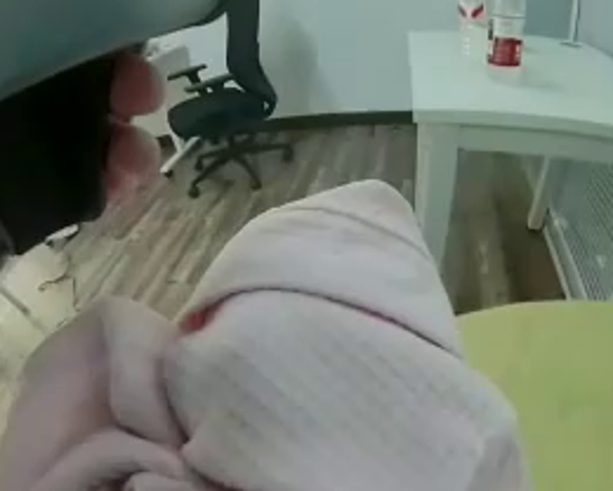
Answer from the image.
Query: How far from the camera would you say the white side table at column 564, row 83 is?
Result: approx. 0.63 m
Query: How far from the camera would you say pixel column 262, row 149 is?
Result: approx. 2.32 m
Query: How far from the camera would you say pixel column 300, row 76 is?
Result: approx. 2.40 m
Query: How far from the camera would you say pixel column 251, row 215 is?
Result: approx. 1.87 m
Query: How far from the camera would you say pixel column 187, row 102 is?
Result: approx. 2.00 m
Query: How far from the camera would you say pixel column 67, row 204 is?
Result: approx. 0.10 m
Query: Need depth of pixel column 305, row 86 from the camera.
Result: approx. 2.44 m
